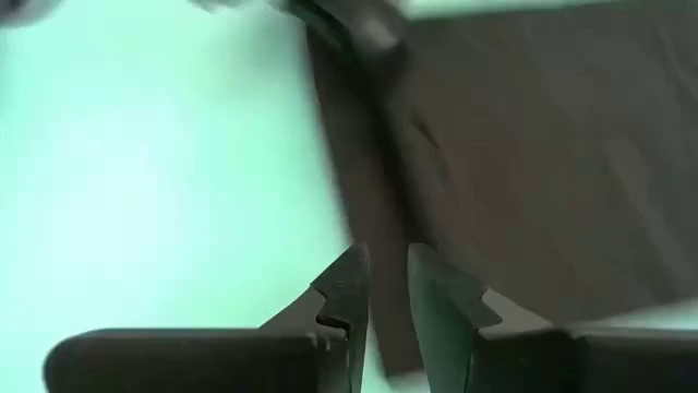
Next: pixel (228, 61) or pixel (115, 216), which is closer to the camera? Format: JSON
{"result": "pixel (115, 216)"}
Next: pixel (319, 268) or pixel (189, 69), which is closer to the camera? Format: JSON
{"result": "pixel (319, 268)"}
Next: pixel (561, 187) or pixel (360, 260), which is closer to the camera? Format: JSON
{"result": "pixel (360, 260)"}
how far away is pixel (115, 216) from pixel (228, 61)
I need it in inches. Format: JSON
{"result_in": 4.8}
